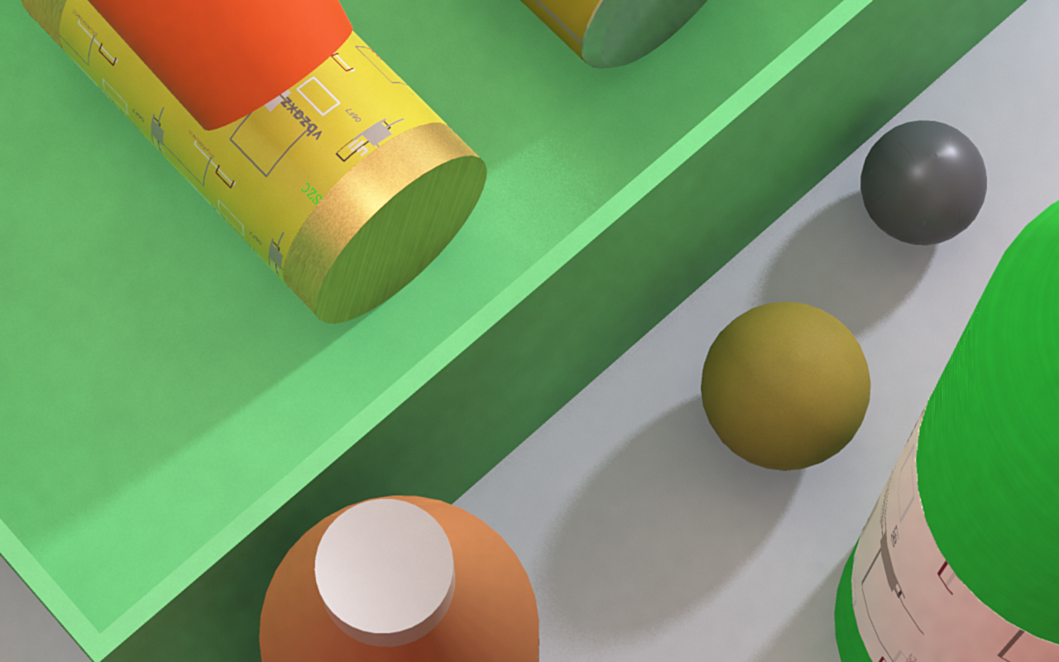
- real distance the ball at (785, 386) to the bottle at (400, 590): 20.6 centimeters
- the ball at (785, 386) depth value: 65.6 centimeters
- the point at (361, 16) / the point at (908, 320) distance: 20.8 centimeters
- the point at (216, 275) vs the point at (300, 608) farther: The point at (216, 275)
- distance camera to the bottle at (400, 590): 48.2 centimeters
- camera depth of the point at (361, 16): 75.3 centimeters
